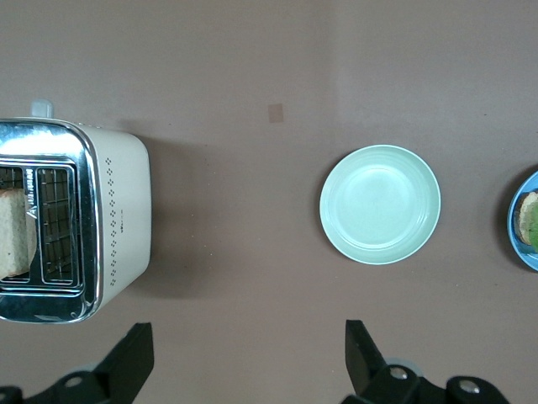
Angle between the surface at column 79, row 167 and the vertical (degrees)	86
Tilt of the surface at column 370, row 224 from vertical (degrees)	88
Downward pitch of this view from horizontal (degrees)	83
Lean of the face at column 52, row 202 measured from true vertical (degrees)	25
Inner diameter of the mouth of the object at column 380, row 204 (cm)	18
